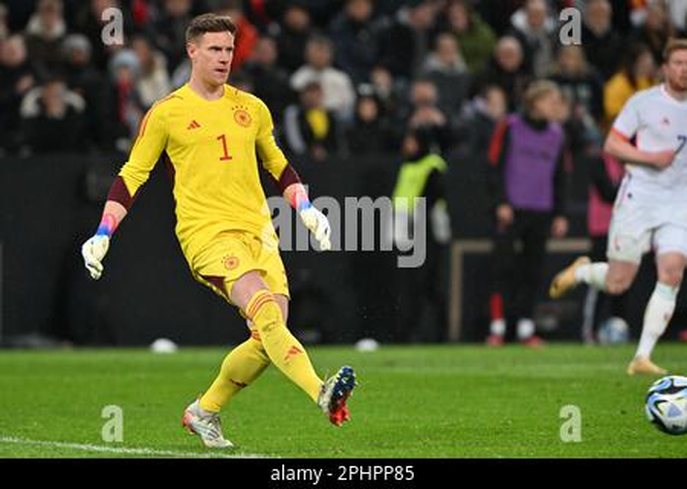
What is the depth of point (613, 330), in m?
19.312
